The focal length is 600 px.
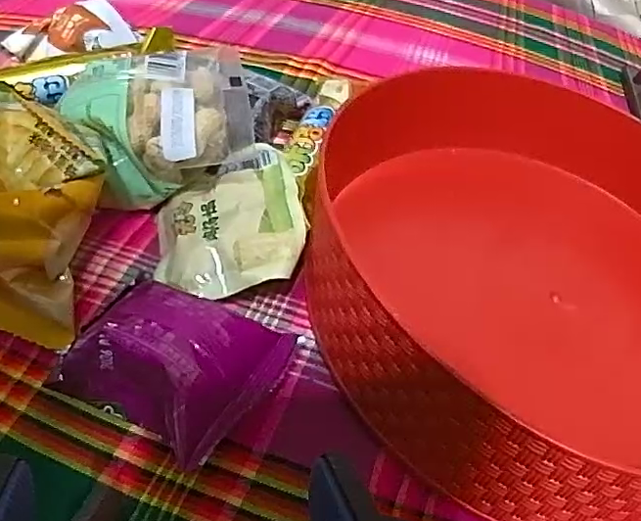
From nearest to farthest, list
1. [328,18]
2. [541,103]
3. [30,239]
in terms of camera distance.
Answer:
[30,239], [541,103], [328,18]

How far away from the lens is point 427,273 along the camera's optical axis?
24.1cm

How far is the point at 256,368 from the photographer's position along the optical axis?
0.590ft

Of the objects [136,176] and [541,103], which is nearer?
[136,176]

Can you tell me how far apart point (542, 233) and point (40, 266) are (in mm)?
219

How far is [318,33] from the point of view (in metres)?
0.42

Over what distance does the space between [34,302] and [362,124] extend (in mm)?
152

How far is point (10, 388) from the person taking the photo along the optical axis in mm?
184

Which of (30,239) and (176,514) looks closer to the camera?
(176,514)

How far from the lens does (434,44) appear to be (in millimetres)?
437

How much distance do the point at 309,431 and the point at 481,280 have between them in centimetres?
10.0

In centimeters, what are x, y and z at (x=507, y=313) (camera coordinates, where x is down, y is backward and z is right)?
(2.0, -23.3, 7.6)

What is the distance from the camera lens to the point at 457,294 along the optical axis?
0.772 ft

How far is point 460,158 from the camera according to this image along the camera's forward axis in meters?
0.30

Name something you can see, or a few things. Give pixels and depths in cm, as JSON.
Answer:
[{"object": "purple packet", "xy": [176, 368], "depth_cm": 16.3}, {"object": "red basket", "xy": [543, 476], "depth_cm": 14.5}]

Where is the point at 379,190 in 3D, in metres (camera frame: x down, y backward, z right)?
(-0.032, -0.276, 0.028)

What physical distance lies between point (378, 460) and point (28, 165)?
165 mm

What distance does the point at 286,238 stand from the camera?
212 millimetres
